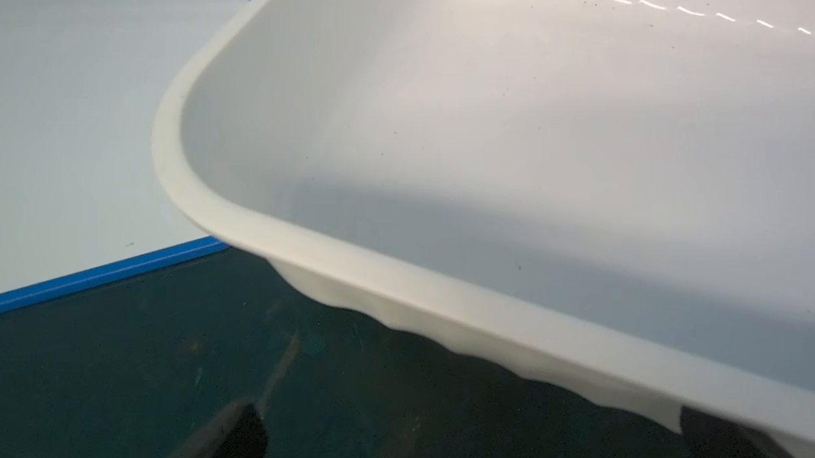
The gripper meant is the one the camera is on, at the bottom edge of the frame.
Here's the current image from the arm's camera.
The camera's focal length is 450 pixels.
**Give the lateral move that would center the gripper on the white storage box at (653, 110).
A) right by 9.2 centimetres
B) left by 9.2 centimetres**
A

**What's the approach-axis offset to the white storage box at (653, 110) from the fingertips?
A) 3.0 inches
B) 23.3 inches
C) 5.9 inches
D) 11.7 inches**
C

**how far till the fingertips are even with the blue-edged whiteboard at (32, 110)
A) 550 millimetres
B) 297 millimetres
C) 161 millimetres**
C

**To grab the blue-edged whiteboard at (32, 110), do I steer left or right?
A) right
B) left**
B

